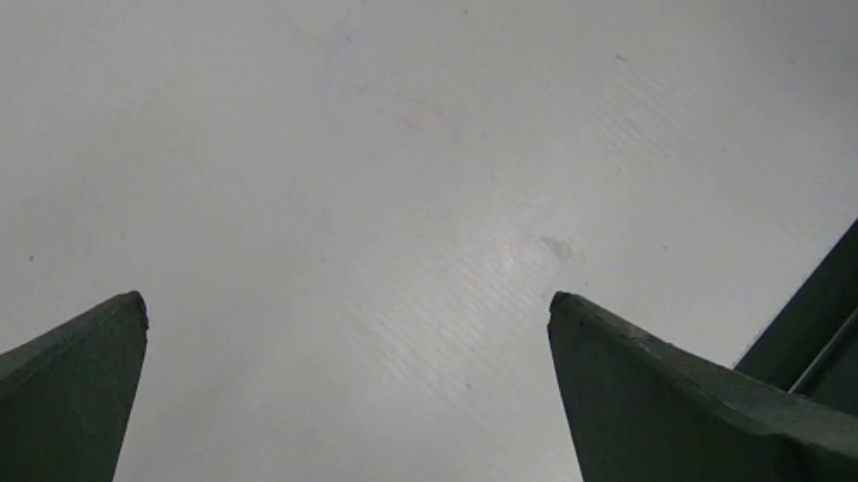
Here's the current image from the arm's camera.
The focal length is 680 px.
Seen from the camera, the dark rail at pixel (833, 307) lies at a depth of 15.3 inches.
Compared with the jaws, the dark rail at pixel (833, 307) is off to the right.
